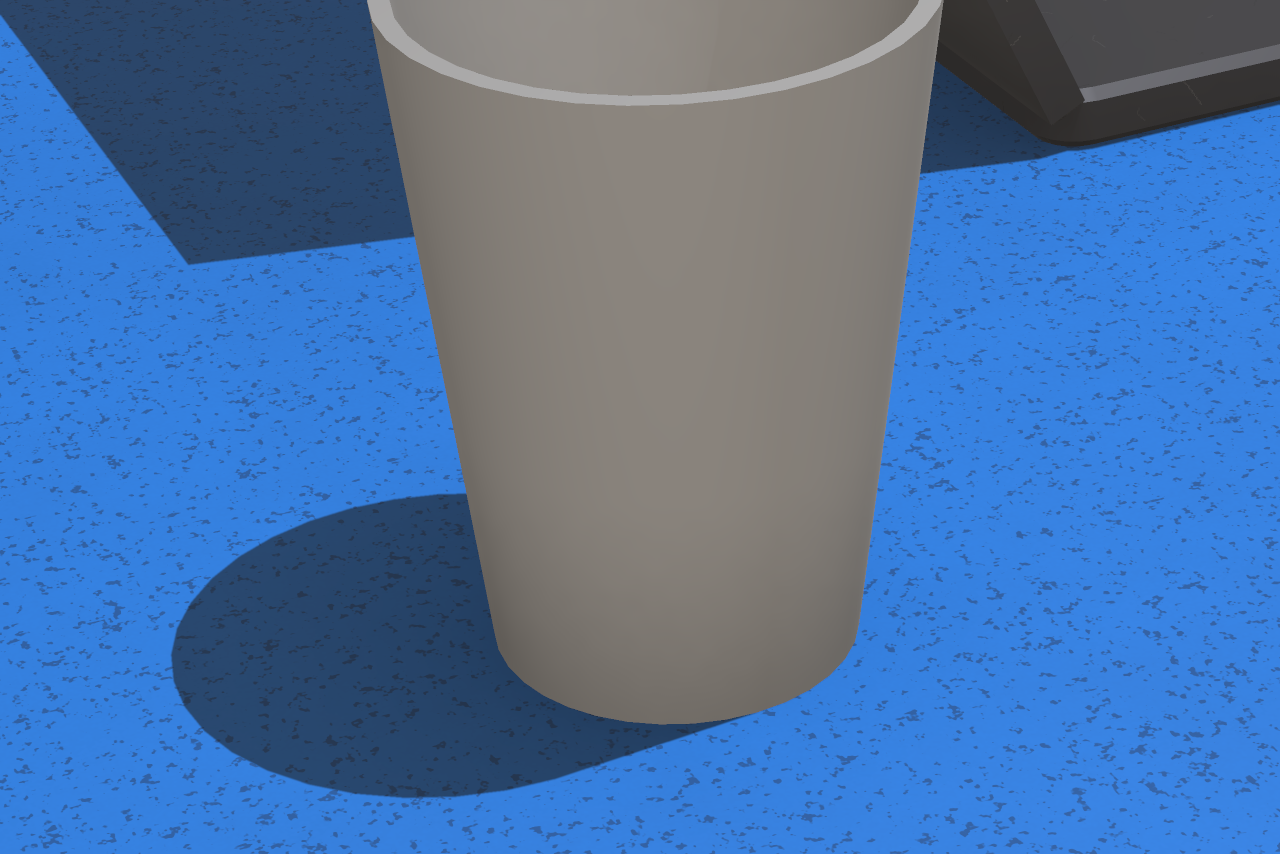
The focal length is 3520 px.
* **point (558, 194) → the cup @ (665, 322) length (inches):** 0.9
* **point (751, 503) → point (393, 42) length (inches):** 3.2
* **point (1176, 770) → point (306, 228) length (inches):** 8.8
